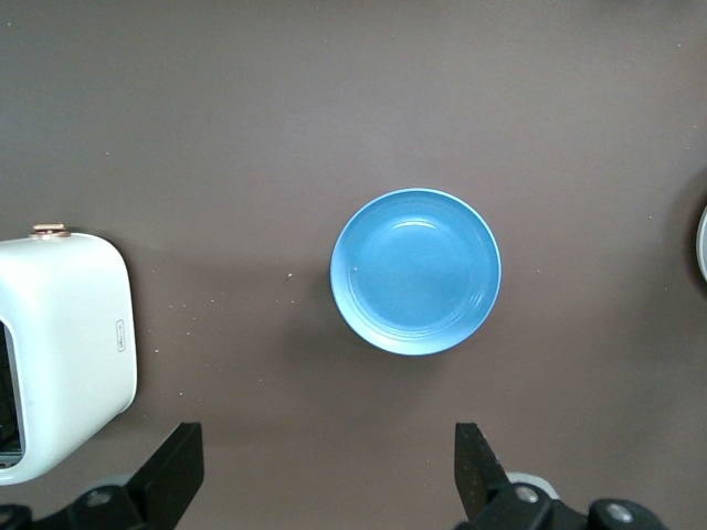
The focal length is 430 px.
[request] How far forward along the tool axis does the blue plate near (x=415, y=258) sit relative to the gripper's fingertips? Tell me briefly.
[reply] Still 14.0 inches.
[request] What's the left-right separation from the fingertips to the blue plate? Tell me briefly.
[reply] Just about 3.2 inches right.
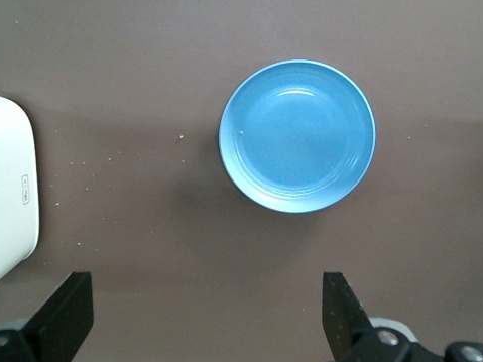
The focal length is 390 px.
[request] How far forward along the tool axis does the blue plate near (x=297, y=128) sit relative to the gripper's fingertips? Tell me briefly.
[reply] Still 13.9 inches.
[request] What's the left-right separation from the fingertips to the blue plate? Tell me briefly.
[reply] Just about 3.7 inches right.
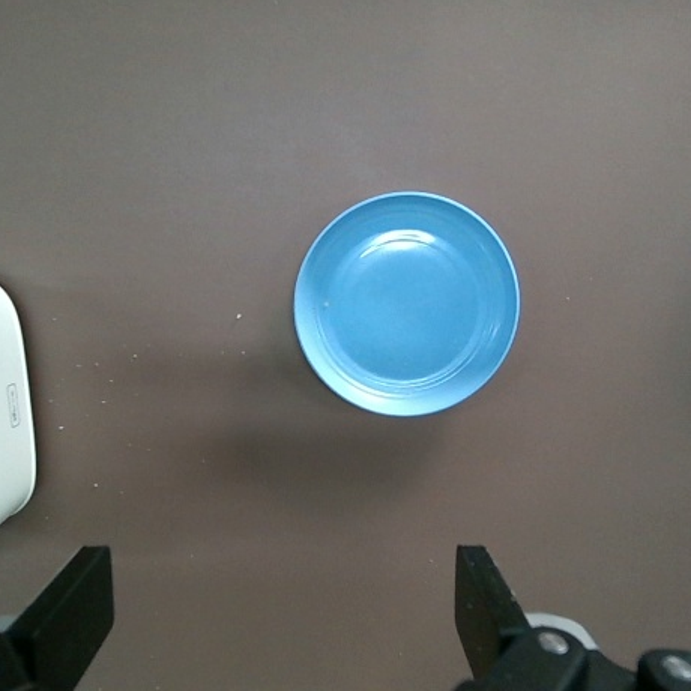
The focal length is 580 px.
[request] How far forward along the tool axis does the blue plate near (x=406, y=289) sit relative to the gripper's fingertips? Tell me briefly.
[reply] Still 14.5 inches.
[request] What's the left-right separation from the fingertips to the blue plate? Tell me briefly.
[reply] Just about 3.3 inches right.
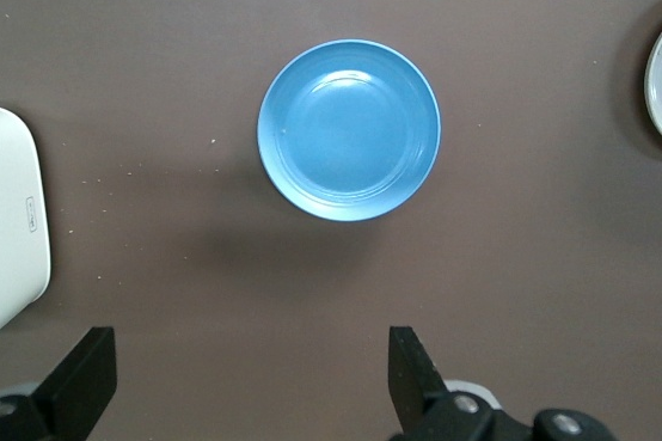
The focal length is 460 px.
[request] How far forward along the tool axis does the blue plate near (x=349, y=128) sit relative to the gripper's fingertips? Tell me briefly.
[reply] Still 14.2 inches.
[request] What's the left-right separation from the fingertips to the blue plate? Tell me briefly.
[reply] Just about 3.3 inches right.
